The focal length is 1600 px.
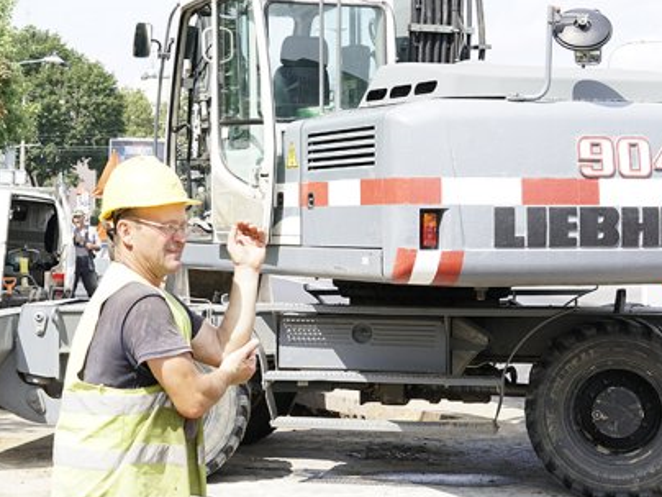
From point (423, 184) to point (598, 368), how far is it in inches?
73.9

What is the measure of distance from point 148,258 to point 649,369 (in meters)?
6.24

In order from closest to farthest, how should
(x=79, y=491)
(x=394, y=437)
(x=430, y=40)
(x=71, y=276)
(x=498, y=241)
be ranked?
(x=79, y=491) → (x=498, y=241) → (x=430, y=40) → (x=394, y=437) → (x=71, y=276)

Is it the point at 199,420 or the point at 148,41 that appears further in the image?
the point at 148,41

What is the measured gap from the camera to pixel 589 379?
392 inches

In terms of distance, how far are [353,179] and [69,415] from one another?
5.27 m

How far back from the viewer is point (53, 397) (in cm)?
1014

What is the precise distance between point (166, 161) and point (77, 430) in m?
7.24

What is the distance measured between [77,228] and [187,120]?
17.6 metres

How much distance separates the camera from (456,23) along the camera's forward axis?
35.4ft

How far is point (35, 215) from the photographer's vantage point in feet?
75.5

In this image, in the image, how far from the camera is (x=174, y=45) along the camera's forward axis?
36.6 feet

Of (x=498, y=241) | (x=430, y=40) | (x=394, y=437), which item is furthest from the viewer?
(x=394, y=437)

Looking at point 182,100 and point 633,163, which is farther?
point 182,100

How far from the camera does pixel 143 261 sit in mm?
4176

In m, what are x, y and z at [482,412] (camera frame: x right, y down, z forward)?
(1.26, 1.37, 13.49)

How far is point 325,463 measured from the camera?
36.7ft

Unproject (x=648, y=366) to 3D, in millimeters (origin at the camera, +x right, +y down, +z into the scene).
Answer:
(1930, 717, 9881)

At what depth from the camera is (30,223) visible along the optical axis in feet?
75.8

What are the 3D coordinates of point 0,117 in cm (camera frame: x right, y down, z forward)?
(-862, -342, 4136)

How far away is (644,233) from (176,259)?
5469mm

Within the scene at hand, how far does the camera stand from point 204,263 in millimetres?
10669

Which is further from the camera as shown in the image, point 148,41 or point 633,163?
point 148,41
